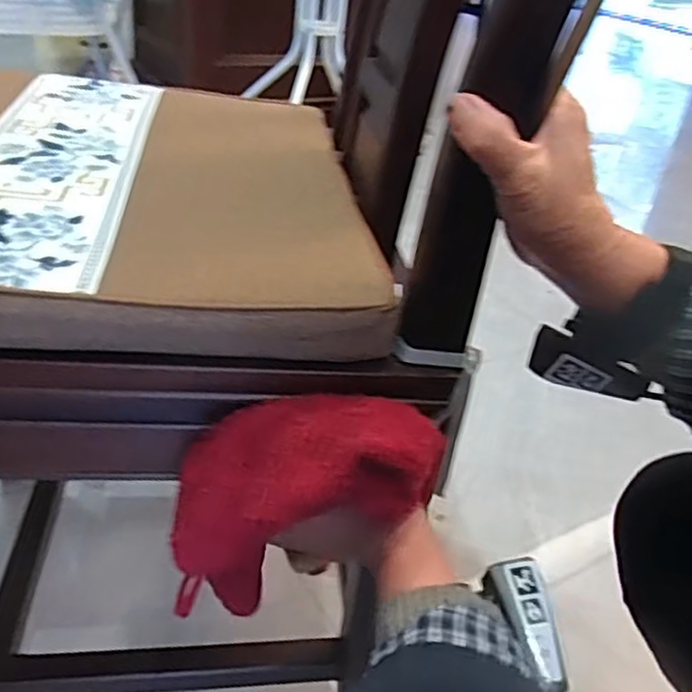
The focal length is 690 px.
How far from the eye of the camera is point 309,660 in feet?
1.917

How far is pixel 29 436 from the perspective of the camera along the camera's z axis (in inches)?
16.06

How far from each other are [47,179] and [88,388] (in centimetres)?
18.3

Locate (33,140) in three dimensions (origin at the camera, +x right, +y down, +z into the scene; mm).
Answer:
(-246, -161, 544)

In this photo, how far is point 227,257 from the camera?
424 mm

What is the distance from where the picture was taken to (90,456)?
42.3 centimetres

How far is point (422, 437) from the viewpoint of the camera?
1.215 ft

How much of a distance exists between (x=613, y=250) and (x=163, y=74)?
2443mm

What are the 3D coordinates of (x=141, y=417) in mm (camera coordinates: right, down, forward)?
(-122, 43, 413)

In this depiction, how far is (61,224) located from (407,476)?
26.2 centimetres

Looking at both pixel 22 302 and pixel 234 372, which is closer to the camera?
pixel 22 302

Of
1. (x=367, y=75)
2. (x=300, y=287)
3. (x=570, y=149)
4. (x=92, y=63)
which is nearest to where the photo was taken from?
(x=570, y=149)

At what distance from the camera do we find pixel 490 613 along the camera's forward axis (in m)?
0.348

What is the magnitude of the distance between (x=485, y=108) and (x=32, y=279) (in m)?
0.247

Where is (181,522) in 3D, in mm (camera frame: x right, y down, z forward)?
(-97, 103, 408)

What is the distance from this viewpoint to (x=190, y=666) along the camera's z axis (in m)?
0.561

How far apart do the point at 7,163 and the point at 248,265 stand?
222mm

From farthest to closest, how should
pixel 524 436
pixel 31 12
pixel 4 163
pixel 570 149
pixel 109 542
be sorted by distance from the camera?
pixel 31 12 → pixel 524 436 → pixel 109 542 → pixel 4 163 → pixel 570 149

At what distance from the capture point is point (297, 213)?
1.649 feet

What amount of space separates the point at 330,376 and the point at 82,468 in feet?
0.538

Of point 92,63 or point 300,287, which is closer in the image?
point 300,287

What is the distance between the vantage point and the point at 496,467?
3.279ft

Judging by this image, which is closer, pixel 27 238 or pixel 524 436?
pixel 27 238
